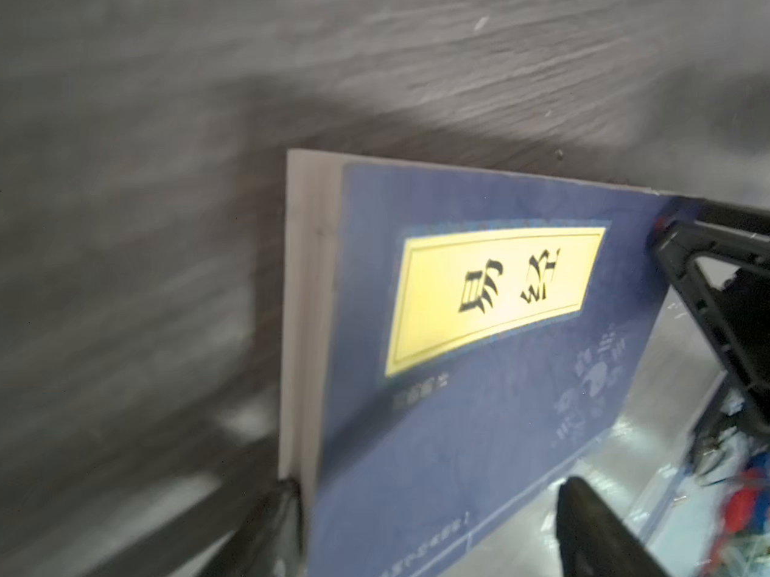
(1) My fingers need to get to the labelled navy book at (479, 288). Left or right, up or down, forward or back, by how much each? [m] Roughly is fine. Just the number. Positive means right and down and forward.
Solution: 0.01, -0.04, 0.03
